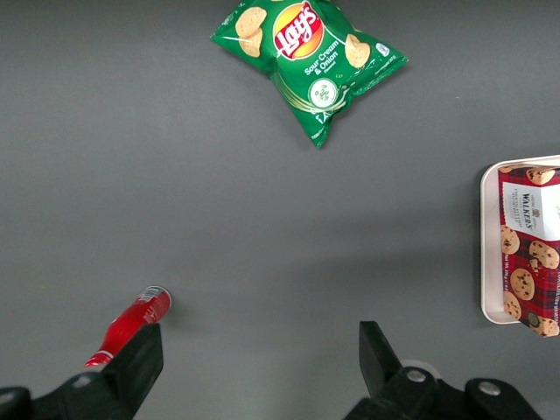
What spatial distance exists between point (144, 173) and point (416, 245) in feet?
1.445

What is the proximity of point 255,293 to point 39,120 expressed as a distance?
428 mm

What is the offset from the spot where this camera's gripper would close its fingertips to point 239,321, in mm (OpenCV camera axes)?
(-61, 129, 412)

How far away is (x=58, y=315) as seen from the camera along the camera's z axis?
0.581 meters

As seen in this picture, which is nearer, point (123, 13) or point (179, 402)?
point (123, 13)

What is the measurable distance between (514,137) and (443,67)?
0.151 metres

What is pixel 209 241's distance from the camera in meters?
0.546

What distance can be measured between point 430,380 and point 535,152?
0.541 metres

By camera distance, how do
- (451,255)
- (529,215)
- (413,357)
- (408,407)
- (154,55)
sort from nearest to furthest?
1. (408,407)
2. (529,215)
3. (154,55)
4. (451,255)
5. (413,357)

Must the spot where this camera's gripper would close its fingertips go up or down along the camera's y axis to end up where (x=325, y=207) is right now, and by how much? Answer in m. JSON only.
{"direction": "up", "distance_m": 0.063}

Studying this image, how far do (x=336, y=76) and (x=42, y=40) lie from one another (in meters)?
0.426

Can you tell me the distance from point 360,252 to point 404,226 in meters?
0.081

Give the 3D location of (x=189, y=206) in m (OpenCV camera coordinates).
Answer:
(-0.147, -0.012, 0.535)

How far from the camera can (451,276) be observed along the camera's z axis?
547 mm

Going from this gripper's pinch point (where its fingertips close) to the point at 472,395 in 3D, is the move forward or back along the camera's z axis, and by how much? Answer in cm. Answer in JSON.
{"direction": "back", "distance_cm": 7.1}

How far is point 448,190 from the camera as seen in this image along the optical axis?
518mm

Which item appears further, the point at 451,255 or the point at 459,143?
the point at 451,255

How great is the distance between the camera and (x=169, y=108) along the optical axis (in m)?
0.504

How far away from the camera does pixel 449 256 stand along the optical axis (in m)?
0.540

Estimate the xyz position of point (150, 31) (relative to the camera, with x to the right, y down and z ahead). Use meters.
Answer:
(-0.188, -0.263, 0.482)

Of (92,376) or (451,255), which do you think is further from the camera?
(451,255)

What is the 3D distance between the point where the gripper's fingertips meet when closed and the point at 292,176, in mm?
375

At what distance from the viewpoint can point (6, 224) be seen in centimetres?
54.8

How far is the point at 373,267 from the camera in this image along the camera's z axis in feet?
1.796

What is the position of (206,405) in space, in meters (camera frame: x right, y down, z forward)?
(-0.139, 0.347, 0.613)

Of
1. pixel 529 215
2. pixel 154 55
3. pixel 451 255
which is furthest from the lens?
pixel 451 255

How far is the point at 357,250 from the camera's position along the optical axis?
0.542 metres
